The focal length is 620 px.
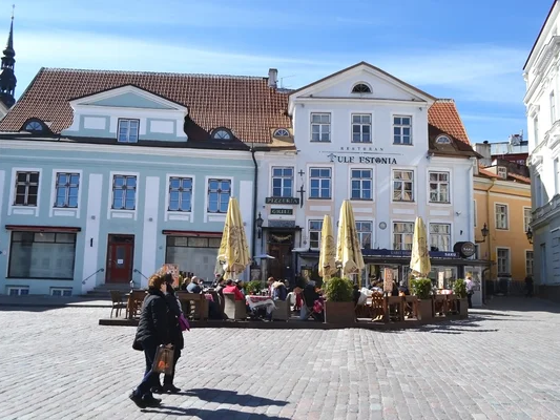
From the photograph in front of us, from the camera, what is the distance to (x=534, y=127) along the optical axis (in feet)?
116

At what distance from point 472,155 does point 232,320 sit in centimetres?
1988

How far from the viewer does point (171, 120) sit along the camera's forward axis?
1227 inches

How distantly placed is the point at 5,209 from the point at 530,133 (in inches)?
1123

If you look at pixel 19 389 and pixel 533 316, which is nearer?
pixel 19 389

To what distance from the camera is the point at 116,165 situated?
30305 mm

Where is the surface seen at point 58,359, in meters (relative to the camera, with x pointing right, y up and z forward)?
(-3.63, -2.45, 10.11)

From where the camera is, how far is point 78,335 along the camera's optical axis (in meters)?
13.5

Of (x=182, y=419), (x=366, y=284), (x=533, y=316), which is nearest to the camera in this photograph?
(x=182, y=419)

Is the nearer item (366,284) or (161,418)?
(161,418)

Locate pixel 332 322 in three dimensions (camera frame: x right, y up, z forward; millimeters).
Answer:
(1360, -2927, 16142)

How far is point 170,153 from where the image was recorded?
1205 inches

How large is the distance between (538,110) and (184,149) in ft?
63.6

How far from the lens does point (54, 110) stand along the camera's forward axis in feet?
107

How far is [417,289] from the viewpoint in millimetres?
18465

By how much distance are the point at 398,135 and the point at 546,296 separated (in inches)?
445

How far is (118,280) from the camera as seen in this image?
96.9 feet

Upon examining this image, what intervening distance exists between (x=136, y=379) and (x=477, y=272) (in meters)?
22.5

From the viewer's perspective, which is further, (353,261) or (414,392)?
(353,261)

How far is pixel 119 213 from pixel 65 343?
18.4 metres

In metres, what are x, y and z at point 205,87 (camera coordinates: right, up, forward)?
(-4.31, 7.08, 35.85)

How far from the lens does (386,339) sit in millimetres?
13920

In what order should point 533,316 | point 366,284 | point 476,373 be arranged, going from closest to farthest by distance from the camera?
1. point 476,373
2. point 533,316
3. point 366,284
